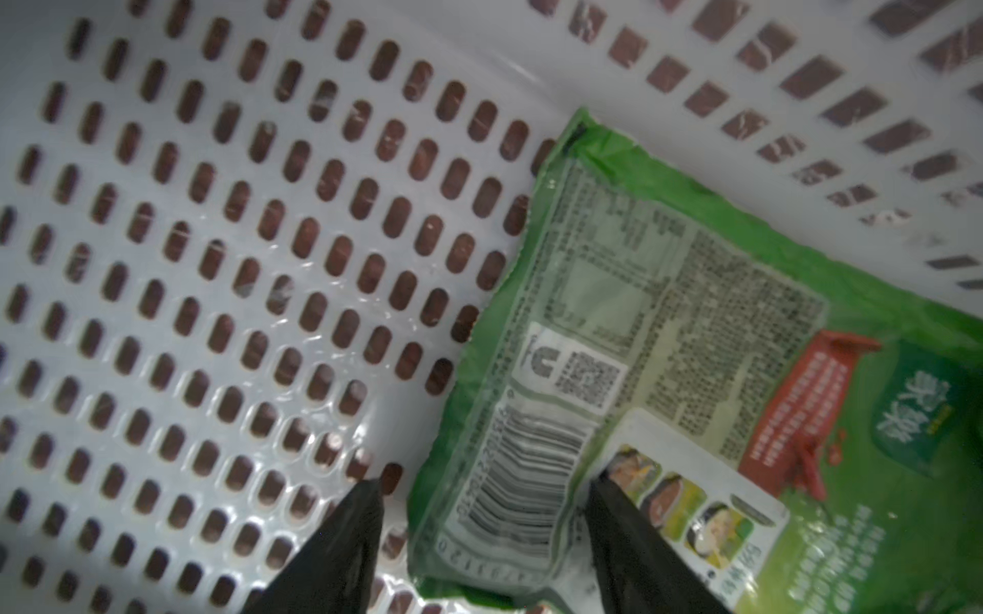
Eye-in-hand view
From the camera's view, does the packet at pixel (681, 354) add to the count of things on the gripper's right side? Yes
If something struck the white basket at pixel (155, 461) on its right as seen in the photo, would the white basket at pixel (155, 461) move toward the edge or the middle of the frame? The edge
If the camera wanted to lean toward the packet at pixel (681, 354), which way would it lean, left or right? Right
